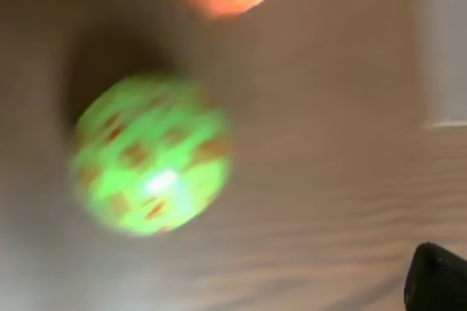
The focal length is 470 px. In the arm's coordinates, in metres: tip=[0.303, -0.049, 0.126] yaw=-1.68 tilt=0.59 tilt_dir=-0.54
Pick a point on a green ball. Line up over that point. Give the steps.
Green ball: pixel (151, 155)
Spot straight below the gripper: (116, 210)
Gap right in the image: about 0.011 m
Gap up in the image: about 0.020 m
Image right, in the arm's axes = (cos(yaw), sin(yaw)) = (cos(-1.68), sin(-1.68)) = (-0.109, -0.994)
Image up, in the arm's axes = (-sin(yaw), cos(yaw)) = (0.994, -0.109)
Move = gap right * image right + gap up * image up = 0.011 * (-0.109, -0.994) + 0.020 * (0.994, -0.109) = (0.019, -0.013) m
Target = tip + move = (0.303, -0.049) + (0.019, -0.013) = (0.322, -0.062) m
Distance to move = sqrt(0.019^2 + (-0.013)^2) = 0.023 m
Lined up to begin with (within 0.02 m)? 0.023 >= 0.02, so no
